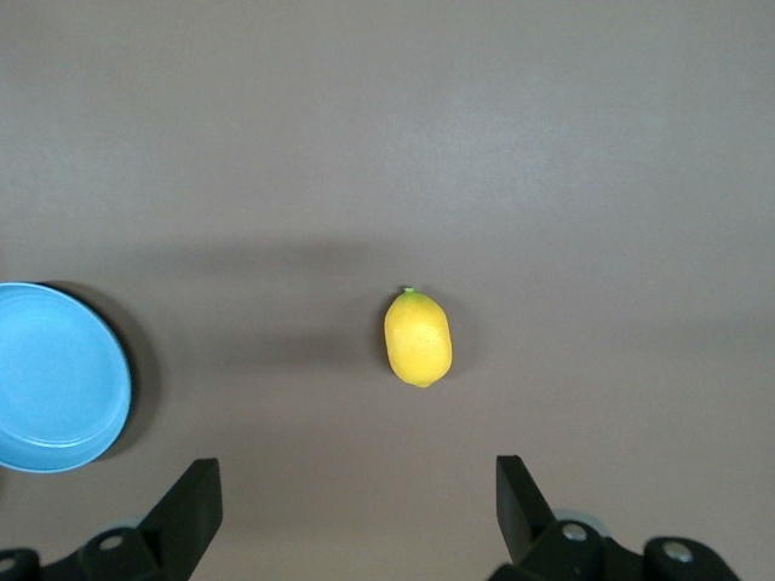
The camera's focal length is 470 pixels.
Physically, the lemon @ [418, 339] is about 9.3 centimetres in length.
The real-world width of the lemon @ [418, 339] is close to 5.7 centimetres.
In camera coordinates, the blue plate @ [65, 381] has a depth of 47.8 centimetres.
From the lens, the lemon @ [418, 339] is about 41.0 centimetres away.
